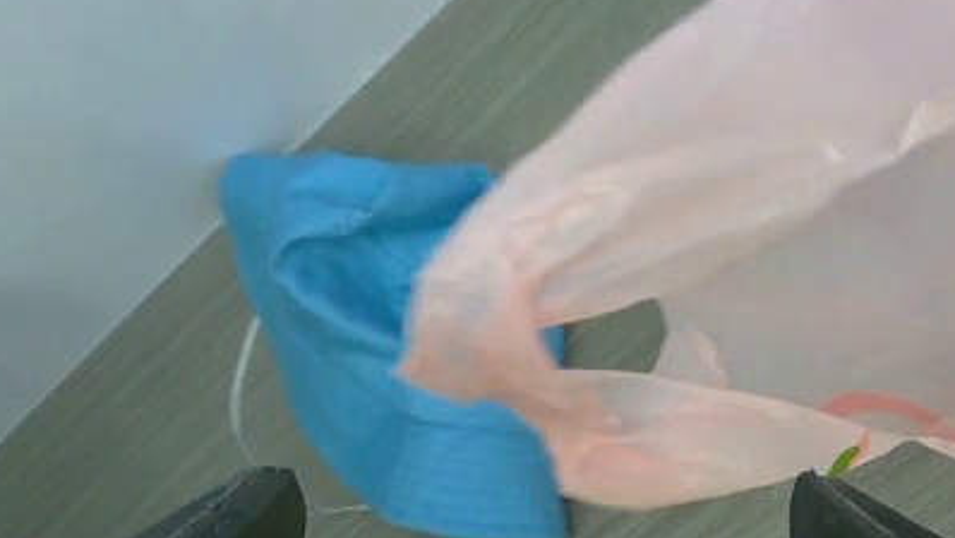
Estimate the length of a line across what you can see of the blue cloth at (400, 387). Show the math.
Actual size ≈ 19.0 cm
Endpoints: (350, 156), (432, 534)
Apparent size = √((432 − 350)² + (534 − 156)²) = 387 px
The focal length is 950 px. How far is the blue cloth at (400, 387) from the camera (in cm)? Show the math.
Distance = focal length × actual size ÷ apparent size = 950 × 19.0 ÷ 387 = 46.6 cm
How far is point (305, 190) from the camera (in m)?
0.466
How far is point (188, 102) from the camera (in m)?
0.494
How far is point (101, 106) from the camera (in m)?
0.467
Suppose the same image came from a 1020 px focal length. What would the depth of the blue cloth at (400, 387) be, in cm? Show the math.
Distance = focal length × actual size ÷ apparent size = 1020 × 19.0 ÷ 387 = 50.1 cm
